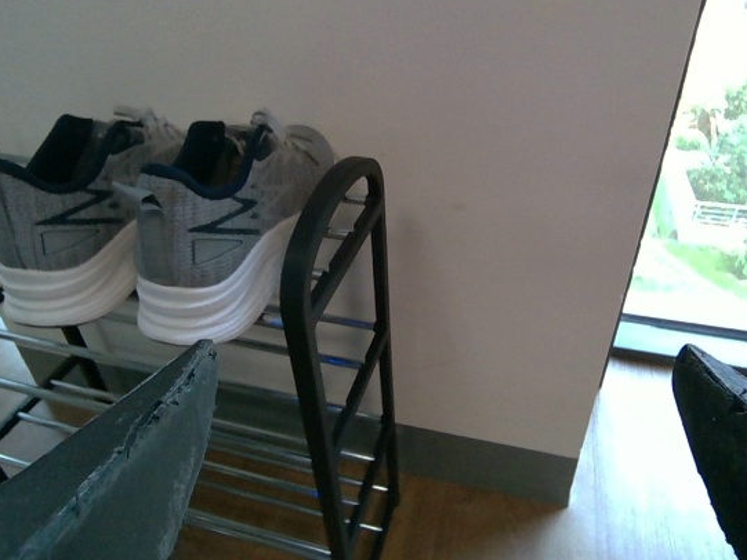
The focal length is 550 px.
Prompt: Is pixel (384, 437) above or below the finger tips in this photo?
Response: below

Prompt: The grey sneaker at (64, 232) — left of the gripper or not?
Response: yep

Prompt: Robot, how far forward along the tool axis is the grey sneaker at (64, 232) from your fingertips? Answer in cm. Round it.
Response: 25

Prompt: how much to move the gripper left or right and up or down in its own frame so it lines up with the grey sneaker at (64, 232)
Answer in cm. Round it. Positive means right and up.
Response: (-24, -12)

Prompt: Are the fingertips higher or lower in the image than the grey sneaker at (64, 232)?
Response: lower

